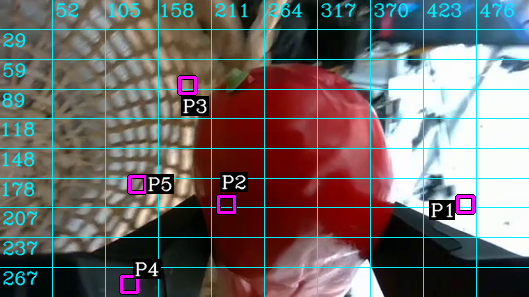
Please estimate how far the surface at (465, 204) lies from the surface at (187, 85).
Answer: ~419.5 centimetres
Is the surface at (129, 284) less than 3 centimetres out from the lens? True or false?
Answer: False
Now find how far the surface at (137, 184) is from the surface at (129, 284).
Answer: ~29.2 centimetres
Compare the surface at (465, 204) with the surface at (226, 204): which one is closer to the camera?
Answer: The surface at (226, 204)
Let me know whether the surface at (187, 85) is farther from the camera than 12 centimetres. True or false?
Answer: True
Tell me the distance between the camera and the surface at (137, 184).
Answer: ~31.2 centimetres
